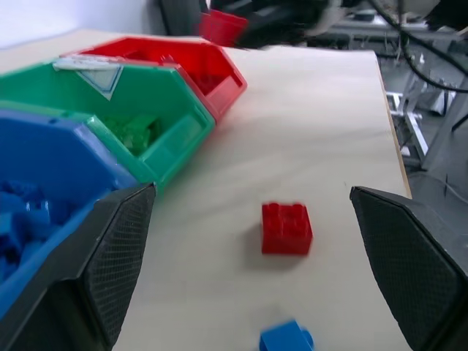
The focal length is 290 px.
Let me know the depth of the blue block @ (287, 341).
5.3 inches.
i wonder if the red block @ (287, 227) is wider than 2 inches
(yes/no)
No.
